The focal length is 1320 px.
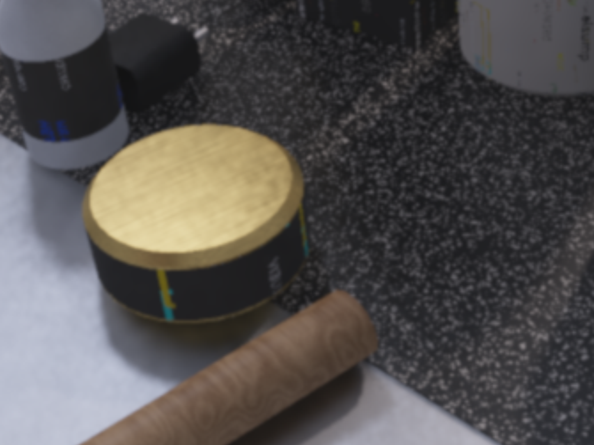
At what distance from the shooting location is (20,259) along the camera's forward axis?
1.741 feet

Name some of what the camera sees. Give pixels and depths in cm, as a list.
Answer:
- can [197,224]: 48.0 cm

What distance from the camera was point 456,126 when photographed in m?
0.568

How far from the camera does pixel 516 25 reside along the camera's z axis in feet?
1.822

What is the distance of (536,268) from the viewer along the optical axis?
19.57 inches
